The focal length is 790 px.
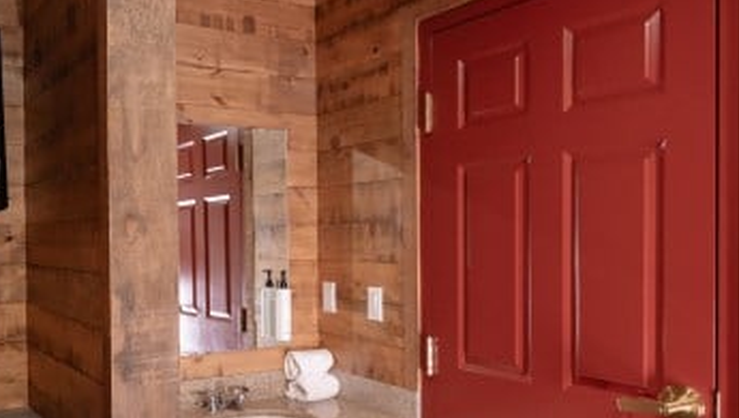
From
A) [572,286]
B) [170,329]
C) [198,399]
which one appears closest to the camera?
[170,329]

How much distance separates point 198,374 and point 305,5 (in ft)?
4.61

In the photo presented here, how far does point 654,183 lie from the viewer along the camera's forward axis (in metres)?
1.98

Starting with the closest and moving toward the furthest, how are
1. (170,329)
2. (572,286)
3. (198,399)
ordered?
(170,329), (572,286), (198,399)

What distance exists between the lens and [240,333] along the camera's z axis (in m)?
2.78

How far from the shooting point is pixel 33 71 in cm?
237

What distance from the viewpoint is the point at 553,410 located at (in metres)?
2.16

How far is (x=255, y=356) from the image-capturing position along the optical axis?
9.28 feet

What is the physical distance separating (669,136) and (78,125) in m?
1.39

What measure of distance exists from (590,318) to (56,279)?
56.0 inches

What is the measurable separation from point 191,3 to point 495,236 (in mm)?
1307

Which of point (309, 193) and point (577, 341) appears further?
point (309, 193)

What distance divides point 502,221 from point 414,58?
1.99 ft

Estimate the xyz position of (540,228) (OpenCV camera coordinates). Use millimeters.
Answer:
(428, 58, 2202)

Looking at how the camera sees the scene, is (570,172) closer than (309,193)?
Yes

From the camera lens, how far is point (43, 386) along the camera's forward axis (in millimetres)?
2260

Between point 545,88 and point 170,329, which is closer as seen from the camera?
point 170,329

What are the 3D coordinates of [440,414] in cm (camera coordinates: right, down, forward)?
(21, 64, 248)

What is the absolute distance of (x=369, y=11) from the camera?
277 centimetres

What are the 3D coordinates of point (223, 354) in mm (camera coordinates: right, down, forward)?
(-523, 521, 2758)

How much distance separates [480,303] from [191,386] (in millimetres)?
1026

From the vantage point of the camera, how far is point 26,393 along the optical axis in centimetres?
241

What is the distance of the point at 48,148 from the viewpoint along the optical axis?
222 cm
